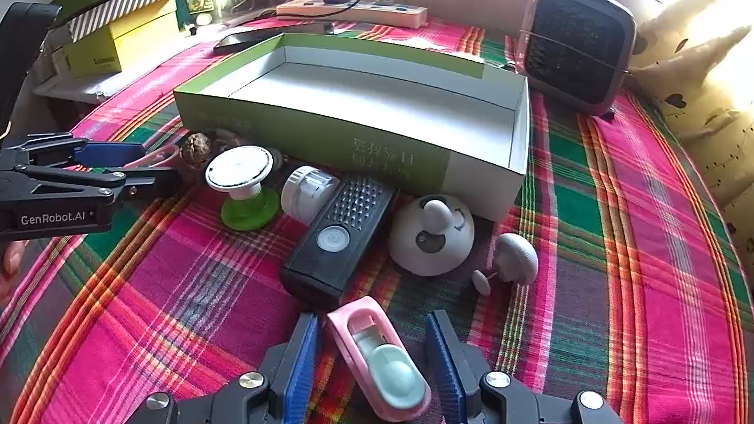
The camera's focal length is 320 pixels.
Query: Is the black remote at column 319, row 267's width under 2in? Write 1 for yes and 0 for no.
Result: 1
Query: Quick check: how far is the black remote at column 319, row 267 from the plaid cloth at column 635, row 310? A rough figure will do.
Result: 17cm
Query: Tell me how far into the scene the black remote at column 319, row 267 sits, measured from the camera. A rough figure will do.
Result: 12cm
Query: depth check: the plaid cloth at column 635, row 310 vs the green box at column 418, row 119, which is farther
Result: the green box
